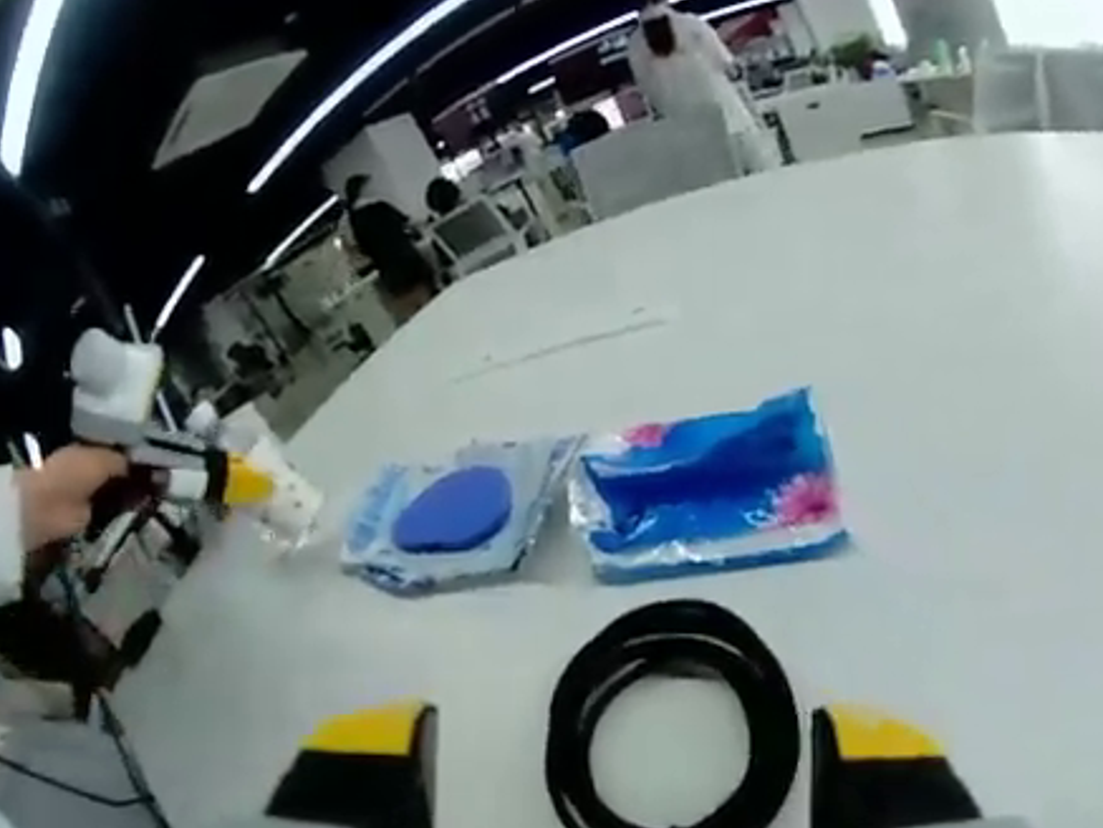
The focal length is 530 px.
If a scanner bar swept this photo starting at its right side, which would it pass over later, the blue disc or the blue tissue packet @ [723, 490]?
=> the blue disc
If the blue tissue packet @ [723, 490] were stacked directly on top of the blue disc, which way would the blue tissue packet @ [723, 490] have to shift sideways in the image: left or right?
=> left
